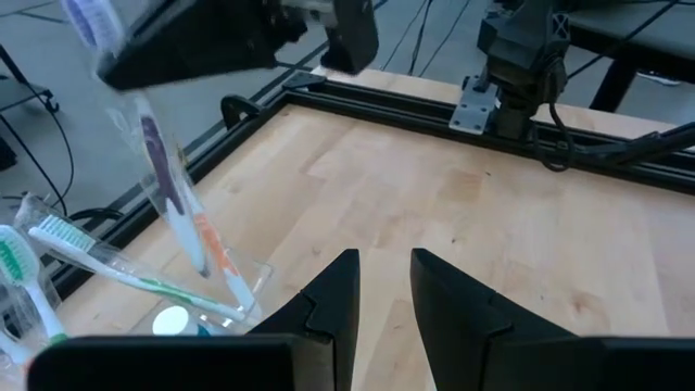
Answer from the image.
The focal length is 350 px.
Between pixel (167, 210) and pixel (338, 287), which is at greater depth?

Pixel (167, 210) is deeper.

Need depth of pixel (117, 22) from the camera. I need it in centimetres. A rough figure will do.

Somewhere near 16 cm.

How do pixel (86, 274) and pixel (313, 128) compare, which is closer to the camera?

Pixel (86, 274).

